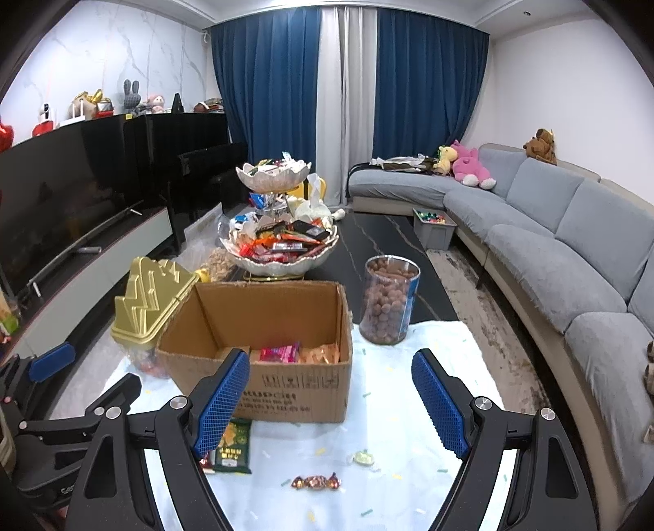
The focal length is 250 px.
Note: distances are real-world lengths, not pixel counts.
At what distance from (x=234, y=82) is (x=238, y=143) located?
79.3cm

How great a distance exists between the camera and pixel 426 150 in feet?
7.536

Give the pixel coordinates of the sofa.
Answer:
(573, 246)

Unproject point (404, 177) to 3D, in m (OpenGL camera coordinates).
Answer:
(0.587, 0.824, -1.822)

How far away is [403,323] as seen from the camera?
17.21 inches

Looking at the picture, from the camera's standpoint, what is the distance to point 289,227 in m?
0.647

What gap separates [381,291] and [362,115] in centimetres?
246.7

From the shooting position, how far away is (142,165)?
1.291 m

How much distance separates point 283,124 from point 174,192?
131.2cm

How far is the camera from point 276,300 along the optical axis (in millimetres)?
374

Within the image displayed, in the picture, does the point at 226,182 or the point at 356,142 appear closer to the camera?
the point at 226,182

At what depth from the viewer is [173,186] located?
57.21 inches

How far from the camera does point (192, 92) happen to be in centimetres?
181.4

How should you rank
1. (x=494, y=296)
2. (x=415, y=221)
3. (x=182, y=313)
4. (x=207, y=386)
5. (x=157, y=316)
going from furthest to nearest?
(x=415, y=221) → (x=494, y=296) → (x=157, y=316) → (x=182, y=313) → (x=207, y=386)

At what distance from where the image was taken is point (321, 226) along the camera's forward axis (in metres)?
0.639

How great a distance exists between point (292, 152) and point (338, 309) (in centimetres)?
239.9

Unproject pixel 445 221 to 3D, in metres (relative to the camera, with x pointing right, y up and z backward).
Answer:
(0.816, 0.423, -1.634)

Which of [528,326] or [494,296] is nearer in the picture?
[528,326]
